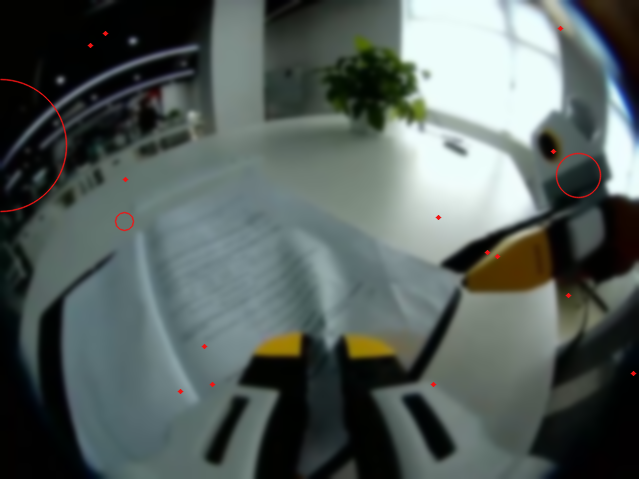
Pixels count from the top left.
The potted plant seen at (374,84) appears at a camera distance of 20.0 inches.
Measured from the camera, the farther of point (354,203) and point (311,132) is point (311,132).
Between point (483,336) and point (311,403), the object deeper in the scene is point (483,336).
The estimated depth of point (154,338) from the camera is 4.1 inches.
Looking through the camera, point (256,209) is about 9.4 inches away.
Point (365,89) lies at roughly 20.8 inches from the camera.
